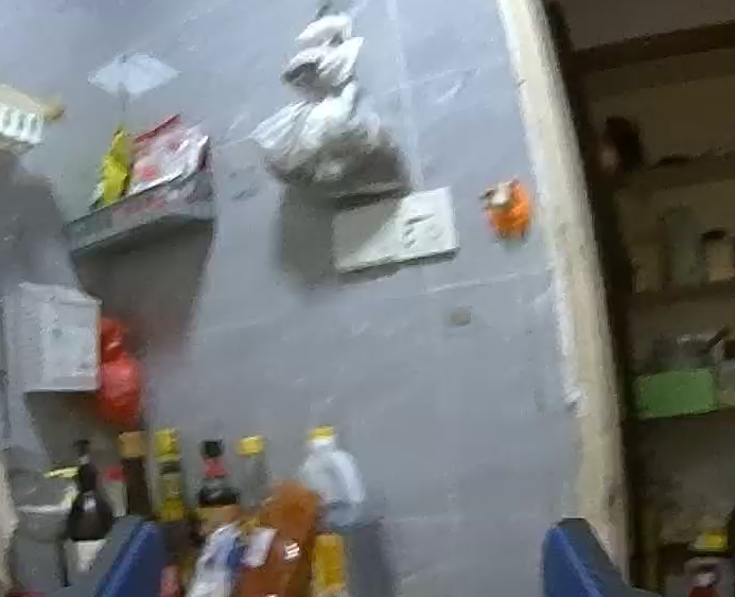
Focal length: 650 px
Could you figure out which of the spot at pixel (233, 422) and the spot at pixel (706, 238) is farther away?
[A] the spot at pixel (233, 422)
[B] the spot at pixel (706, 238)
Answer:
[B]
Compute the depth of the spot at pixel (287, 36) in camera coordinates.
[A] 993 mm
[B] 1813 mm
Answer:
[A]
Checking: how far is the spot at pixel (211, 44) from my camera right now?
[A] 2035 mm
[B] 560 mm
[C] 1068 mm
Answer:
[C]
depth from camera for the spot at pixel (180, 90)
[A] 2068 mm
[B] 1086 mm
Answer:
[B]
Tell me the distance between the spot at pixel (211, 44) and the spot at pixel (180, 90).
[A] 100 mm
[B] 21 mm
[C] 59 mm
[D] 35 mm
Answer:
[A]
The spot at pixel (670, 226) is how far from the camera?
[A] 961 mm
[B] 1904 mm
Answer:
[B]
